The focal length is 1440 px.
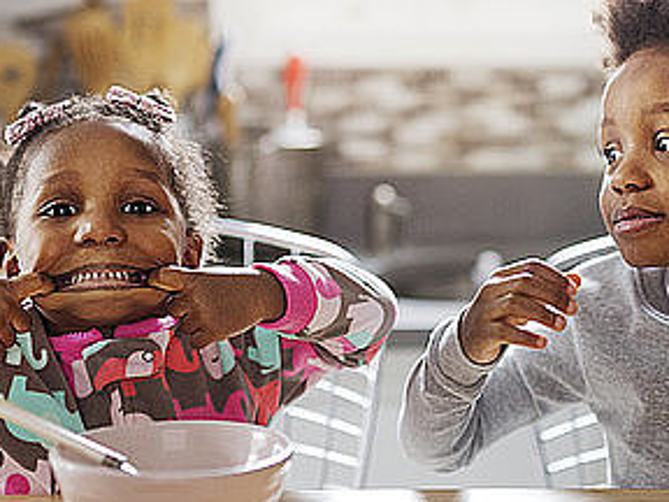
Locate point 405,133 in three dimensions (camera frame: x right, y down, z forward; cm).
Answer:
(12, -20, 240)

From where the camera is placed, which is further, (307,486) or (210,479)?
(307,486)

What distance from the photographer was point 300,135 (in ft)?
7.53

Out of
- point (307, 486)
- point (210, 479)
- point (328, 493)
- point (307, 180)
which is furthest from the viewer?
point (307, 180)

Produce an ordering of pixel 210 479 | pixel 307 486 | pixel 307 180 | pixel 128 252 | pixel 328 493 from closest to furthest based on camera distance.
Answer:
pixel 210 479, pixel 328 493, pixel 128 252, pixel 307 486, pixel 307 180

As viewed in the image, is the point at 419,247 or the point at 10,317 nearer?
the point at 10,317

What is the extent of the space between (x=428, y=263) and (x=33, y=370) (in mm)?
1075

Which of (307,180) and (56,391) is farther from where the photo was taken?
(307,180)

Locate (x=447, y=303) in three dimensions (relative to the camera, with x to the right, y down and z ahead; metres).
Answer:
(0.15, 0.07, 1.96)

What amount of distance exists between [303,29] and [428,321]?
0.73 meters

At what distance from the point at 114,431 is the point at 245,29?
4.89 feet

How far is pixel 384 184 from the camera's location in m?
2.36

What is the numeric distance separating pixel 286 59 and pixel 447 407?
48.4 inches

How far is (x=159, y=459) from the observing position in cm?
94

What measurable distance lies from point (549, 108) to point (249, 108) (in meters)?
0.50

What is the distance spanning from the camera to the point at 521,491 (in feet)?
3.41

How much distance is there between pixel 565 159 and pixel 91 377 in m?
1.29

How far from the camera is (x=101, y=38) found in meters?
2.28

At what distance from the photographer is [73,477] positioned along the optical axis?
0.84 meters

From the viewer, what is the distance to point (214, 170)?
220cm

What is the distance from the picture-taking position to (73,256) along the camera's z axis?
3.92 ft

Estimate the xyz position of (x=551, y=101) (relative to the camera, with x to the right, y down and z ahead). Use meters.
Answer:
(0.36, -0.25, 2.38)

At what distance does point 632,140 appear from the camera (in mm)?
1182
